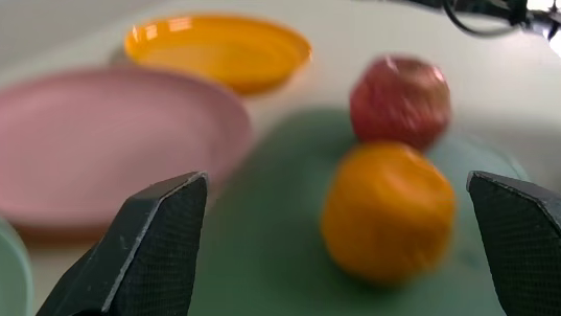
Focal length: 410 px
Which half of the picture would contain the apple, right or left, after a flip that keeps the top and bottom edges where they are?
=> left
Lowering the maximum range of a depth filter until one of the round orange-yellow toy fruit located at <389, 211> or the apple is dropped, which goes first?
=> the apple
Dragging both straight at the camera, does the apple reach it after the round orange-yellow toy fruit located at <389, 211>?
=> yes
